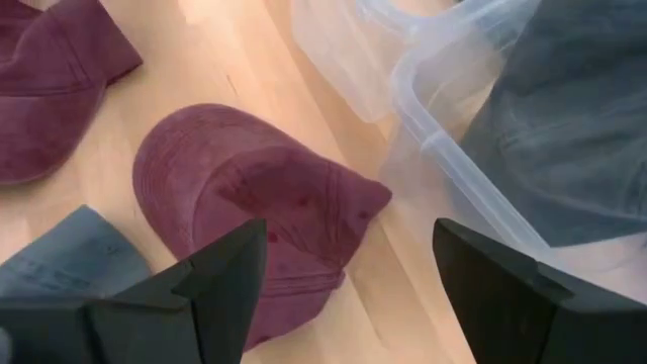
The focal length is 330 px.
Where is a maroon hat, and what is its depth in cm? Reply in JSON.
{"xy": [225, 172], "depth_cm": 25.5}
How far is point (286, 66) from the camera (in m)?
0.37
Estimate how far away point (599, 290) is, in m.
0.06
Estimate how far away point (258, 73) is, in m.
0.36
